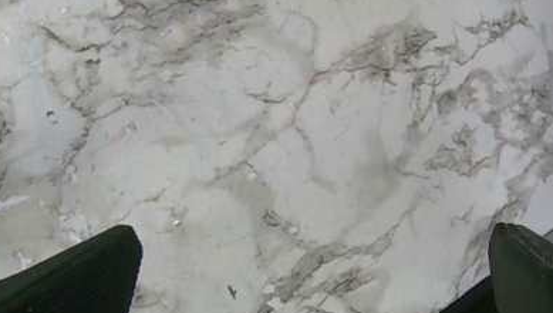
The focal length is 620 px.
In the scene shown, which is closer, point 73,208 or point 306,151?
point 73,208

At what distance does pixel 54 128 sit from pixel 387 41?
23.5cm

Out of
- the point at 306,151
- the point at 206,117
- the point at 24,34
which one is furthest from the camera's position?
the point at 306,151

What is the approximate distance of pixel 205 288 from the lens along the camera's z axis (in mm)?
336

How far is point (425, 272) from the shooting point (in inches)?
17.90

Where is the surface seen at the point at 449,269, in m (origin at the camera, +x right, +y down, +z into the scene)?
(0.138, 0.089, 0.474)

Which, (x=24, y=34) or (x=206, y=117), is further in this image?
(x=206, y=117)

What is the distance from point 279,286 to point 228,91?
119 mm

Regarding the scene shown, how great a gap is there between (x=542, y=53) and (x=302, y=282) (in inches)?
13.82

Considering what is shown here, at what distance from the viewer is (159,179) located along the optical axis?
319mm

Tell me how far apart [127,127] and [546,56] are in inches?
17.06

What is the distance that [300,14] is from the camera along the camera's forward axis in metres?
0.377

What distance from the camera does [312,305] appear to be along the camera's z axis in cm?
38.5

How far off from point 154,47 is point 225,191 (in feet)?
0.278

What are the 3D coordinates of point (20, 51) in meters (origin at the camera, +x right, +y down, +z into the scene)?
(-0.109, -0.045, 0.278)

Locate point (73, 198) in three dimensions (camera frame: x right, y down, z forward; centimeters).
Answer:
(-9.2, 1.9, 29.3)

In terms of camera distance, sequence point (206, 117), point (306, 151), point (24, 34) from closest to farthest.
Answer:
point (24, 34) < point (206, 117) < point (306, 151)

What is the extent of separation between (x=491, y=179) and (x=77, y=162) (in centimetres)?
35.0

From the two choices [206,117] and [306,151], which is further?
[306,151]

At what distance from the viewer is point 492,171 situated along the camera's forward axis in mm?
513

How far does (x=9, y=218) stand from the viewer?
276mm

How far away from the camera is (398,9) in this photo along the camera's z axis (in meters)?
0.433

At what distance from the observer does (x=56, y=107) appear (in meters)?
0.288
